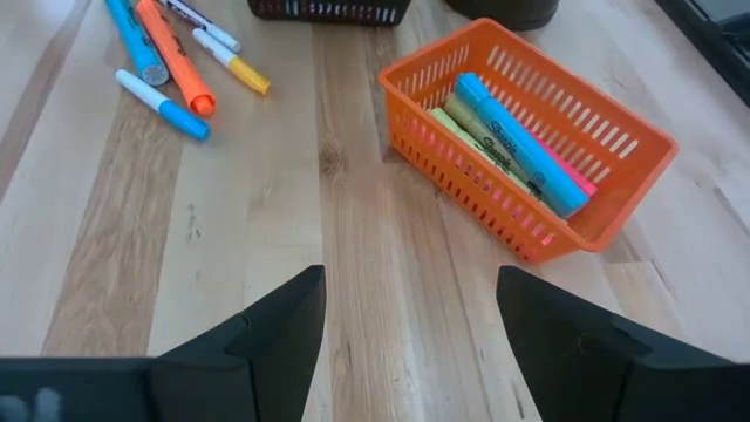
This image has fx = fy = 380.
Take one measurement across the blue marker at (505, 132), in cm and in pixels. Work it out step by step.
Actual size ≈ 11.6 cm
Edge pixels: (458, 80), (576, 210)
Size in pixels = sqrt((576 - 458)^2 + (210 - 80)^2) = 176 px
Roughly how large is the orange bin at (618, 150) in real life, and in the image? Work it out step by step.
Actual size ≈ 15.1 cm
Edge pixels: (405, 57), (625, 220)
Size in pixels = sqrt((625 - 405)^2 + (220 - 57)^2) = 274 px
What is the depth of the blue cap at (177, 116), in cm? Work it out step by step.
Actual size ≈ 3.8 cm
Edge pixels: (159, 105), (208, 135)
Size in pixels = sqrt((208 - 159)^2 + (135 - 105)^2) = 57 px
Distance = focal length * actual size / size in pixels = 380 * 3.8 / 57 = 25.3 cm
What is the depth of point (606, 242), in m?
0.179
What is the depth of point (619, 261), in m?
0.244
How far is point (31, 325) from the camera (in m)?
0.180
